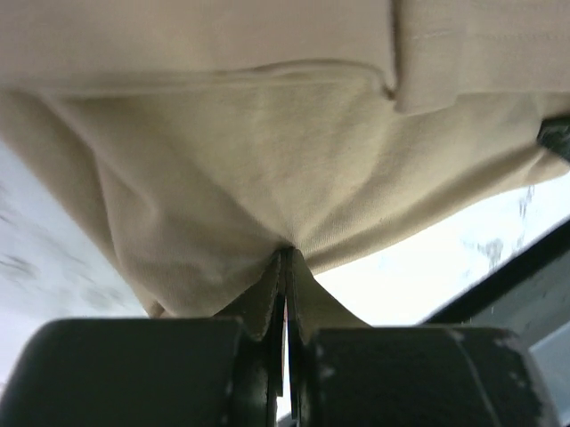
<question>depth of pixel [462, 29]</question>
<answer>It's 11.7 centimetres away.</answer>
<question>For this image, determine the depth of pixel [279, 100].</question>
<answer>11.6 centimetres from the camera.</answer>
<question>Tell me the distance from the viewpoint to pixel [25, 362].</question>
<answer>Approximately 3.2 centimetres.</answer>
